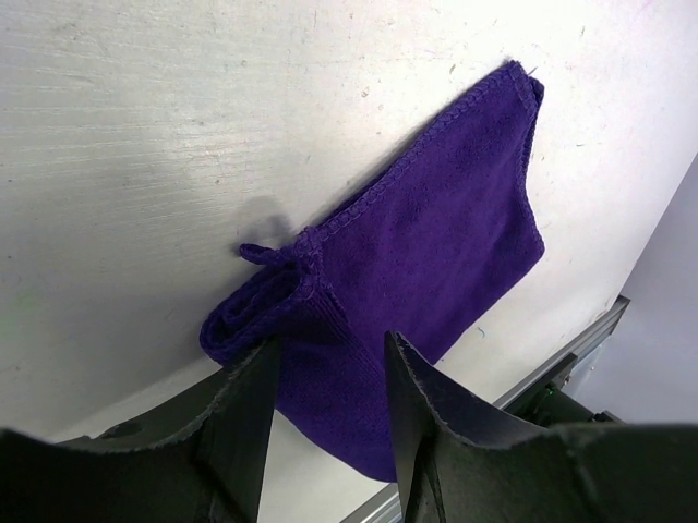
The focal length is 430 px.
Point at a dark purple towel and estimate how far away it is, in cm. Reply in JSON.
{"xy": [420, 253], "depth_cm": 19.6}
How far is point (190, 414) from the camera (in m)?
0.079
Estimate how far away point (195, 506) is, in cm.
6.4
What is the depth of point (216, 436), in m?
0.074
